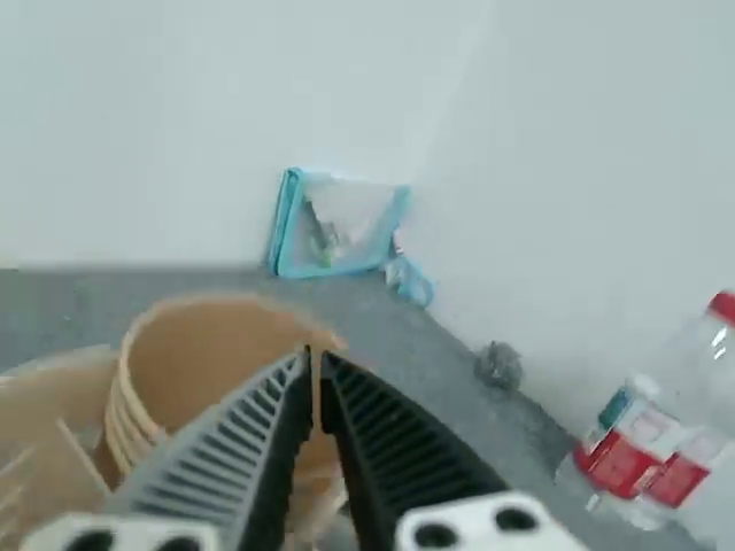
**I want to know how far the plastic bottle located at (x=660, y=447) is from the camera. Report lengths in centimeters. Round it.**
~42 centimeters

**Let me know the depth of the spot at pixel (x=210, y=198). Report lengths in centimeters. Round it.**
~54 centimeters

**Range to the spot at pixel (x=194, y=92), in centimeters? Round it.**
~46 centimeters

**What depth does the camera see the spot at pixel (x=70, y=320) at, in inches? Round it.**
~17 inches

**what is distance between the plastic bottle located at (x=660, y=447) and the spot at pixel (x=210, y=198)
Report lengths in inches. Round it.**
~18 inches

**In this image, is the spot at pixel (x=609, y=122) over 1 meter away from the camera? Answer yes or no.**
no

